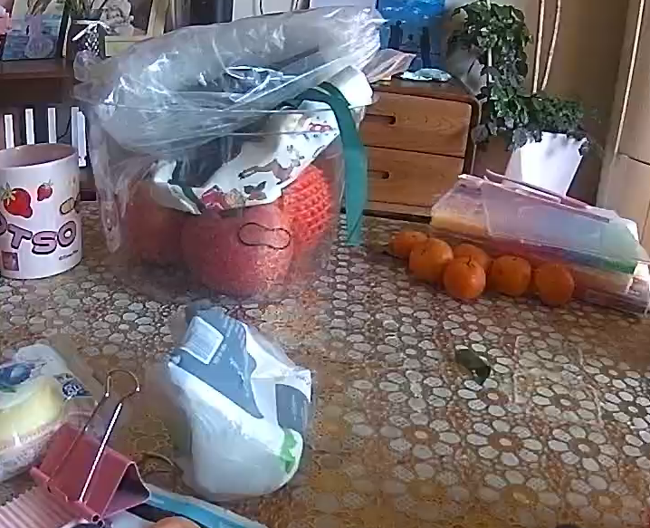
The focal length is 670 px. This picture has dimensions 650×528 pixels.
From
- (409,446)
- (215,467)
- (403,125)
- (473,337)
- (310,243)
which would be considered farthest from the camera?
(403,125)

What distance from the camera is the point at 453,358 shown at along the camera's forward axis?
0.444 metres

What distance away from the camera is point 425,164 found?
172.7 centimetres

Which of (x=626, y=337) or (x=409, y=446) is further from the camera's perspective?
(x=626, y=337)

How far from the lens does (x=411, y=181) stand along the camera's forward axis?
174.9cm

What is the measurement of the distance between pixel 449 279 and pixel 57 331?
0.979ft

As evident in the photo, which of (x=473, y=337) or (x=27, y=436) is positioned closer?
(x=27, y=436)

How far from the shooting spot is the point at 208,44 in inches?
18.68

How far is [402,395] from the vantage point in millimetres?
398

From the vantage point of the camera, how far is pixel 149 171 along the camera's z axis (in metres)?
0.482

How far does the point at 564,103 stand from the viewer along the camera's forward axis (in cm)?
171.5

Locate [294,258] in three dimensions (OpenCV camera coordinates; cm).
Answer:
(-2.3, -0.4, 50.9)

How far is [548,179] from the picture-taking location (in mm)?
1742

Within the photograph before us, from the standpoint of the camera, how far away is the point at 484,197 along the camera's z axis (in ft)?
2.032

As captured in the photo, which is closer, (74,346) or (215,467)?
(215,467)

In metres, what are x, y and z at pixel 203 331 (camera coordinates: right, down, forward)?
(-0.056, 0.031, 0.307)

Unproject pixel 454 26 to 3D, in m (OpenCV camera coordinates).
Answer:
(0.372, -0.708, 1.885)

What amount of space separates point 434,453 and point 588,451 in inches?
3.72

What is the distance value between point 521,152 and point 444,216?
1166 mm

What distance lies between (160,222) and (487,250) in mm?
269

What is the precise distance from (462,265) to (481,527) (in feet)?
0.862

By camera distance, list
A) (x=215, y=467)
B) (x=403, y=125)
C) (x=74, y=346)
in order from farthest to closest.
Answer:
(x=403, y=125), (x=74, y=346), (x=215, y=467)

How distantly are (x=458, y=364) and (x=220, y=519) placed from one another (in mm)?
215
